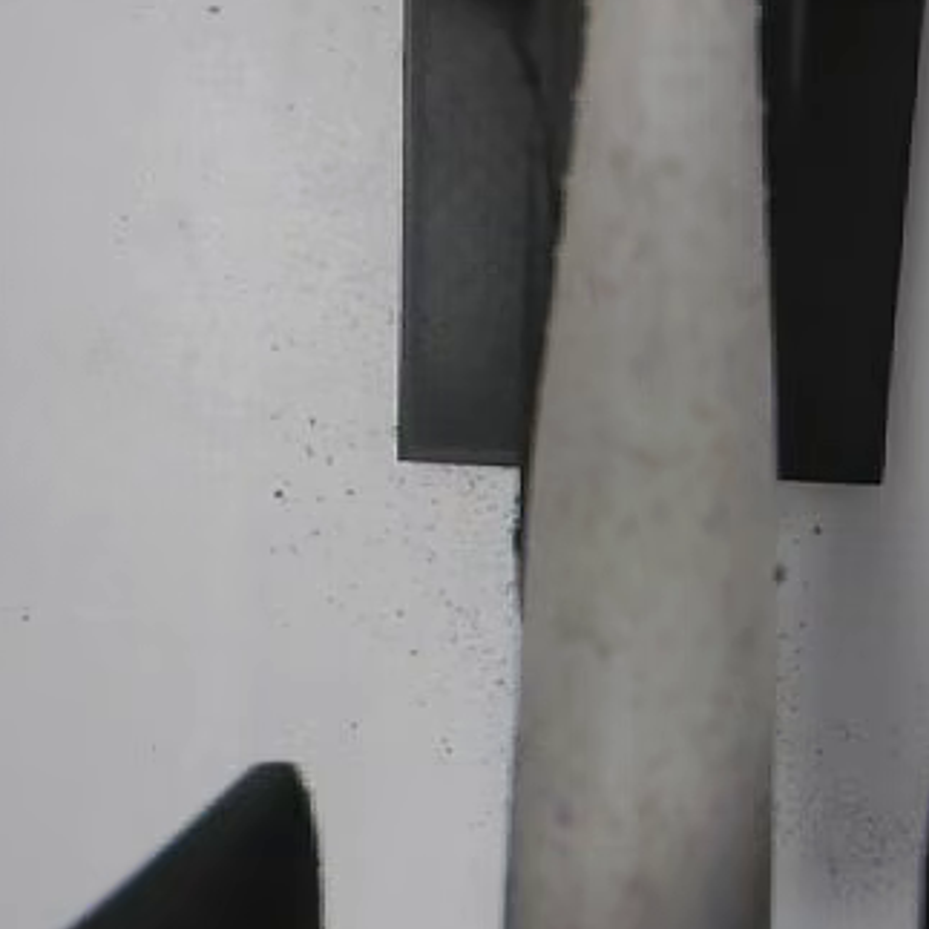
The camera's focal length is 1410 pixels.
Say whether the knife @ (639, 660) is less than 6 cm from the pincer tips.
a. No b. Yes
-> b.
